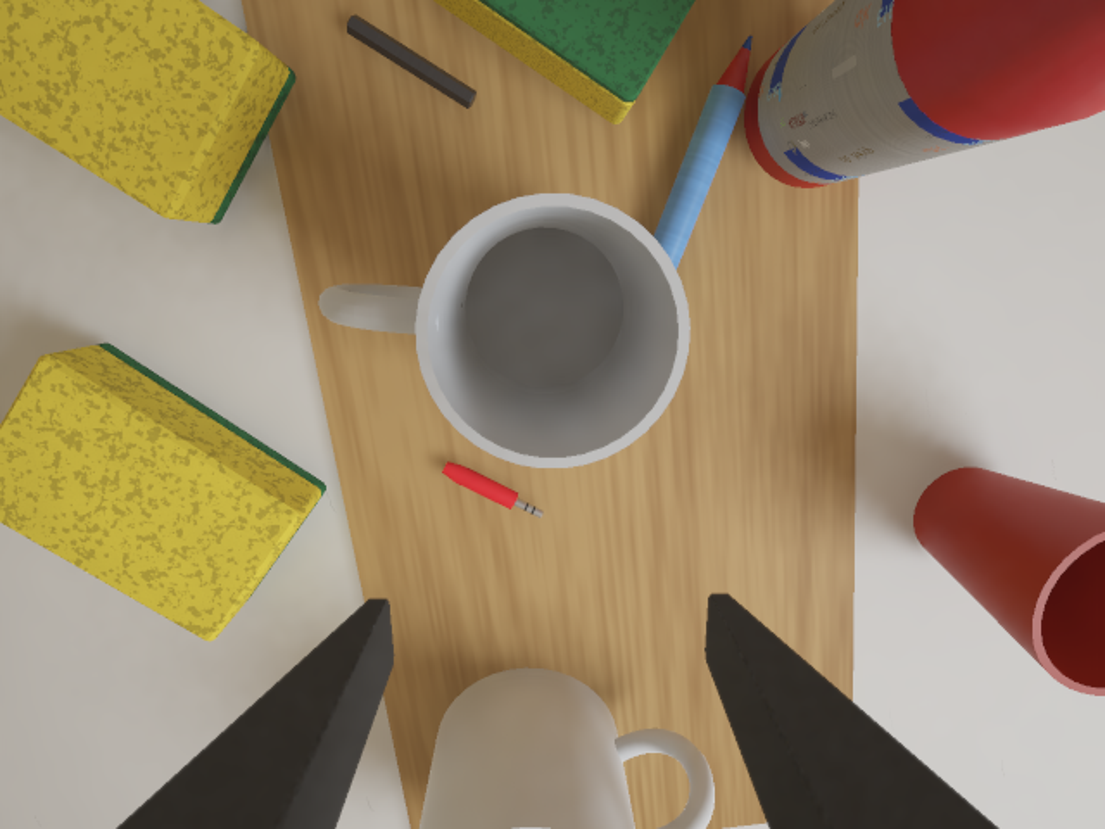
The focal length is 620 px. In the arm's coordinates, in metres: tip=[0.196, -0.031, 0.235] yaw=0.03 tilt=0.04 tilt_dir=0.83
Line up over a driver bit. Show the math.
Driver bit: pixel (411, 61)
Going straight down, the gripper lands at: (538, 429)
Offset right in the picture ≈ -0.045 m
Offset up in the picture ≈ 0.142 m
Picture right, in the arm's axes = (cos(yaw), sin(yaw)) = (cos(0.03), sin(0.03)) = (1.000, 0.030)
Picture up, in the arm's axes = (-sin(yaw), cos(yaw)) = (-0.030, 1.000)
Move = offset right * picture right + offset up * picture up = -0.045 * (1.000, 0.030) + 0.142 * (-0.030, 1.000) = (-0.049, 0.141) m
Goal = tip + move = (0.196, -0.031) + (-0.049, 0.141) = (0.147, 0.110) m
Distance to move = sqrt((-0.049)^2 + 0.141^2) = 0.149 m
Lined up already (within 0.02 m)? 0.149 >= 0.02, so no
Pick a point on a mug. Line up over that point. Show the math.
Mug: pixel (541, 329)
Going straight down, the gripper lands at: (538, 429)
Offset right in the picture ≈ 0.001 m
Offset up in the picture ≈ 0.044 m
Picture right, in the arm's axes = (cos(yaw), sin(yaw)) = (cos(0.03), sin(0.03)) = (1.000, 0.030)
Picture up, in the arm's axes = (-sin(yaw), cos(yaw)) = (-0.030, 1.000)
Move = offset right * picture right + offset up * picture up = 0.001 * (1.000, 0.030) + 0.044 * (-0.030, 1.000) = (0.000, 0.044) m
Goal = tip + move = (0.196, -0.031) + (0.000, 0.044) = (0.196, 0.013) m
Distance to move = sqrt(0.000^2 + 0.044^2) = 0.044 m
Lined up already (within 0.02 m)? 0.044 >= 0.02, so no
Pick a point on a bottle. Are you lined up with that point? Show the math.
Bottle: pixel (921, 83)
Going straight down, the gripper lands at: (538, 429)
Offset right in the picture ≈ 0.087 m
Offset up in the picture ≈ 0.109 m
Picture right, in the arm's axes = (cos(yaw), sin(yaw)) = (cos(0.03), sin(0.03)) = (1.000, 0.030)
Picture up, in the arm's axes = (-sin(yaw), cos(yaw)) = (-0.030, 1.000)
Move = offset right * picture right + offset up * picture up = 0.087 * (1.000, 0.030) + 0.109 * (-0.030, 1.000) = (0.084, 0.112) m
Goal = tip + move = (0.196, -0.031) + (0.084, 0.112) = (0.280, 0.081) m
Distance to move = sqrt(0.084^2 + 0.112^2) = 0.140 m
Lined up (within 0.02 m)? 0.140 >= 0.02, so no
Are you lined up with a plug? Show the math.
Plug: pixel (487, 487)
Going straight down, the gripper lands at: (538, 429)
Offset right in the picture ≈ -0.023 m
Offset up in the picture ≈ -0.024 m
Picture right, in the arm's axes = (cos(yaw), sin(yaw)) = (cos(0.03), sin(0.03)) = (1.000, 0.030)
Picture up, in the arm's axes = (-sin(yaw), cos(yaw)) = (-0.030, 1.000)
Move = offset right * picture right + offset up * picture up = -0.023 * (1.000, 0.030) + (-0.024) * (-0.030, 1.000) = (-0.022, -0.025) m
Goal = tip + move = (0.196, -0.031) + (-0.022, -0.025) = (0.174, -0.056) m
Distance to move = sqrt((-0.022)^2 + (-0.025)^2) = 0.033 m
Lined up (within 0.02 m)? 0.033 >= 0.02, so no
